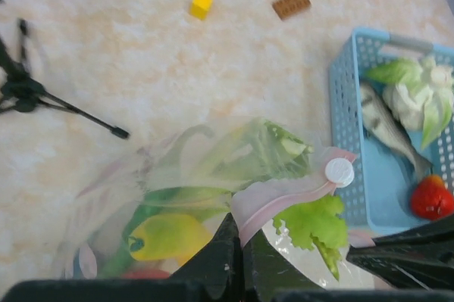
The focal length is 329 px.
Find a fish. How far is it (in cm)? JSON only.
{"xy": [391, 132], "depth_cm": 51.0}
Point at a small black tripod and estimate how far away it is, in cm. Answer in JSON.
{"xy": [5, 84], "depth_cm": 33.9}
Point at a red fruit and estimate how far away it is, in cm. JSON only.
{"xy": [433, 198], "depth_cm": 49.2}
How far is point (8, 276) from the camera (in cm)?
36.2
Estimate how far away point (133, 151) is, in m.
0.429
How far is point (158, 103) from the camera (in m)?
0.451
